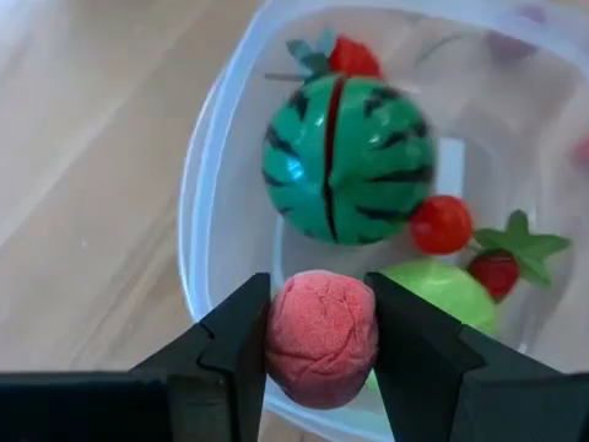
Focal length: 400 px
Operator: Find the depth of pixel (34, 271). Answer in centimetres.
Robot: 17.6 cm
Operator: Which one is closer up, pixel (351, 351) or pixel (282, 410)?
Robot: pixel (351, 351)
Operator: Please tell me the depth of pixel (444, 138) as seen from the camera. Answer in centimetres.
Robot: 19.3 cm
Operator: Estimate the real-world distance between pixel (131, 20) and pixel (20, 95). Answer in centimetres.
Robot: 6.4 cm
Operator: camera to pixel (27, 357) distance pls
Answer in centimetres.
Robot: 17.0 cm
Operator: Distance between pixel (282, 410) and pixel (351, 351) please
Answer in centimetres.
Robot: 10.1 cm
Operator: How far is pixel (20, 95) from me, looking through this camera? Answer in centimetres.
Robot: 18.5 cm
